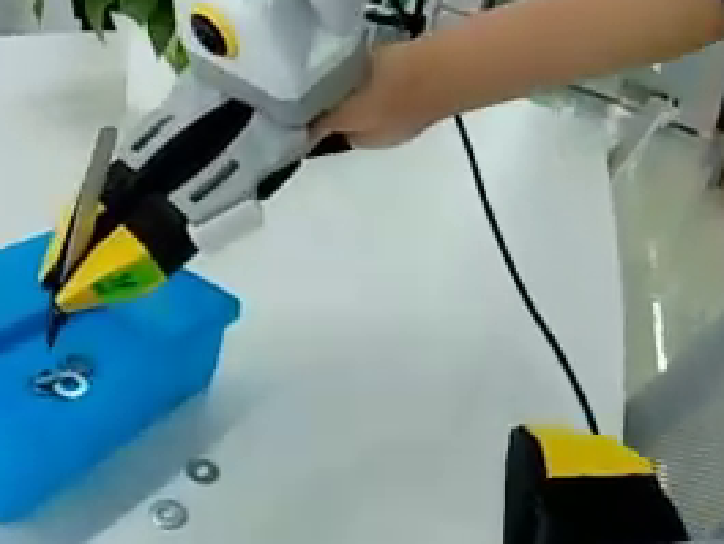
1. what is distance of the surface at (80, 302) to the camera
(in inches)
9.0
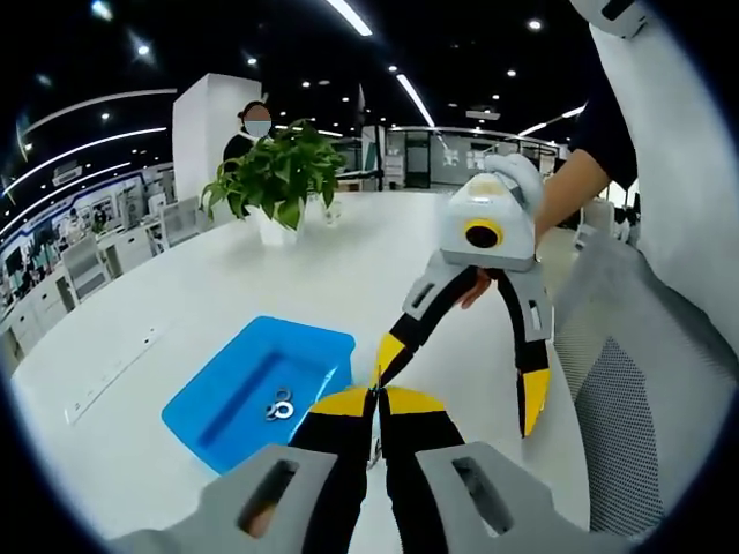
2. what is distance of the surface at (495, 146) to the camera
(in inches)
185.4
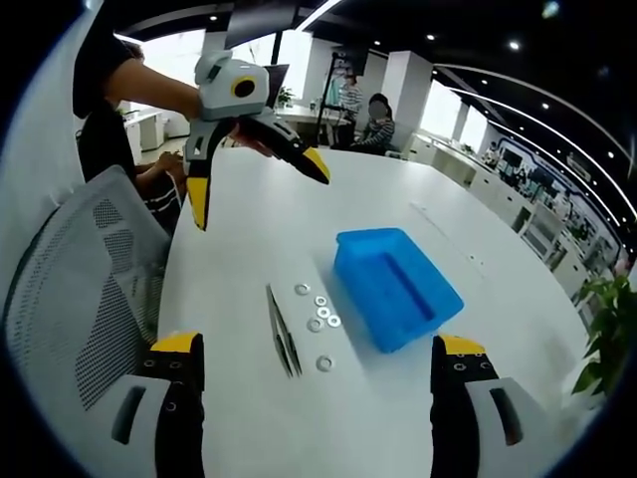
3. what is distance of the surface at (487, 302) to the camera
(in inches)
11.7
